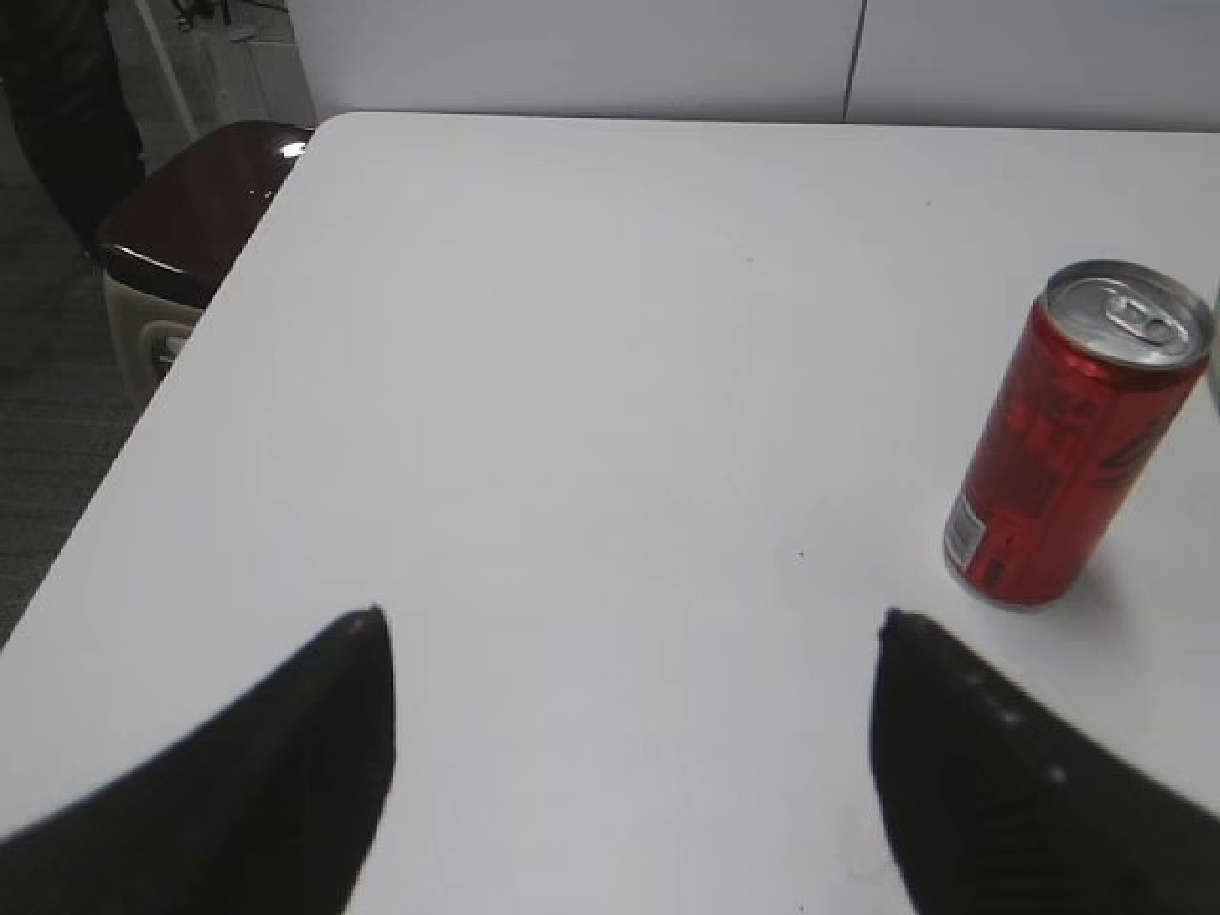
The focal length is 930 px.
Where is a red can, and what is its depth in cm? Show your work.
Position in the image: (1068, 439)
Edges: (967, 584), (1158, 274)
Apparent span = sqrt((1158 - 967)^2 + (584 - 274)^2) = 364 px
Real span: about 14.2 cm
Distance from the camera = focal length * real span / apparent span = 930 * 14.2 / 364 = 36.3 cm
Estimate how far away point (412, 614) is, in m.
0.397
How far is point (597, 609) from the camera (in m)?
0.399
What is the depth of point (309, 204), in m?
0.603
